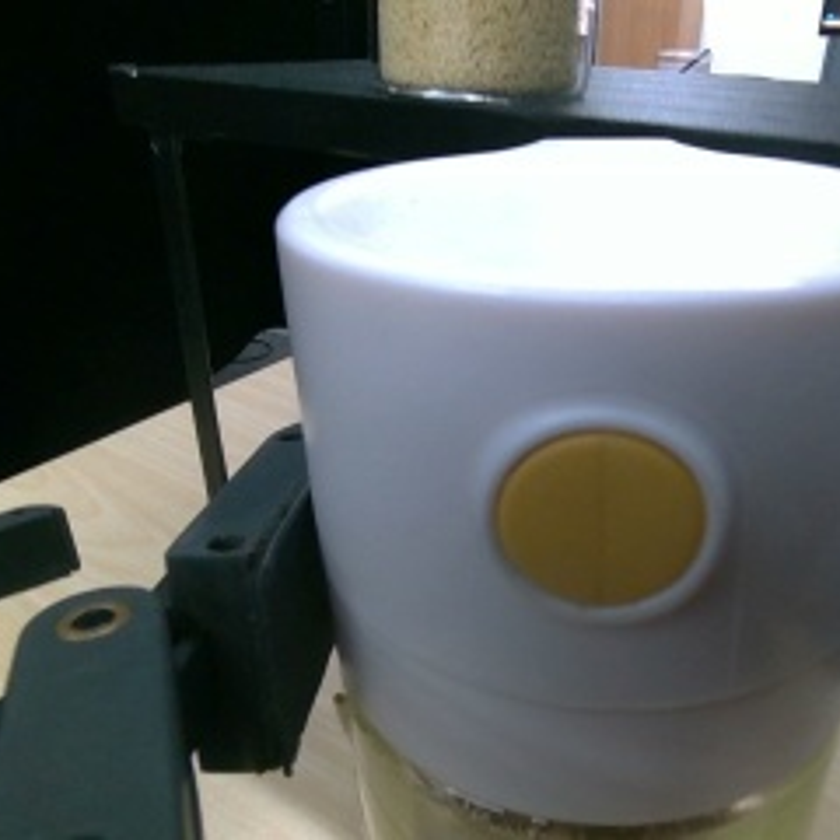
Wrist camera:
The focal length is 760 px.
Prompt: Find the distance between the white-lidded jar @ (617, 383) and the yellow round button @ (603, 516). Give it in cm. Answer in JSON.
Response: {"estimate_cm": 1}

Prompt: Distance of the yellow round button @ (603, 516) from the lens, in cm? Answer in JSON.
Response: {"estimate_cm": 6}

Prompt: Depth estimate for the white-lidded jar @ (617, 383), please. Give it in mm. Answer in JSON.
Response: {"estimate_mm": 52}

